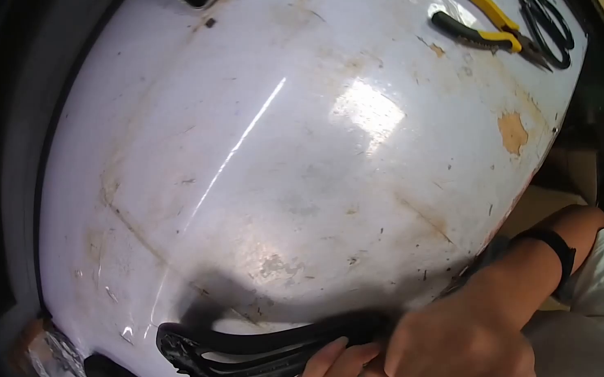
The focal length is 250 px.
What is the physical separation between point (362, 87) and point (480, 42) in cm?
11.7

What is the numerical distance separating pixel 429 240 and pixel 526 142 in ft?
0.468

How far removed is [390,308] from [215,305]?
165 millimetres

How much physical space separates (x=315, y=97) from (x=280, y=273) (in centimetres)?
14.3

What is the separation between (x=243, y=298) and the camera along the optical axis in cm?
21.0

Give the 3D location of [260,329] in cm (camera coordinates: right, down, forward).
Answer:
(-4.5, 13.5, 21.4)

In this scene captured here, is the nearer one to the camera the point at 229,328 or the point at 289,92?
the point at 289,92

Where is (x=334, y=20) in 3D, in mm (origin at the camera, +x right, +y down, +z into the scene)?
(21, -131, 163)

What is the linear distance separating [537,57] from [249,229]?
0.328 m

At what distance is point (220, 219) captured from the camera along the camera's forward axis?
197 millimetres

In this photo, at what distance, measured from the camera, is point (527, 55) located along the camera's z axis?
5.74 inches

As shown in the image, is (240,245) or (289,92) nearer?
(289,92)

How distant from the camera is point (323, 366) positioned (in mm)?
146

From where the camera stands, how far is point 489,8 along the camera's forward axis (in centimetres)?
13.5

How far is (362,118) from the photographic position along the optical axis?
0.579ft

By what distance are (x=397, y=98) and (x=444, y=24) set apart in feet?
0.264

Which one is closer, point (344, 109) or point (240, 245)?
point (344, 109)

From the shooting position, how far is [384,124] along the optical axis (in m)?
0.176

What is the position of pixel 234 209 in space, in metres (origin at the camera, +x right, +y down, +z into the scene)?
(-0.054, 0.016, 0.195)

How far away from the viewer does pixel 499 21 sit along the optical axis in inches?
5.51

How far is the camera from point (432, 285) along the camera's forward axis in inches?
7.75
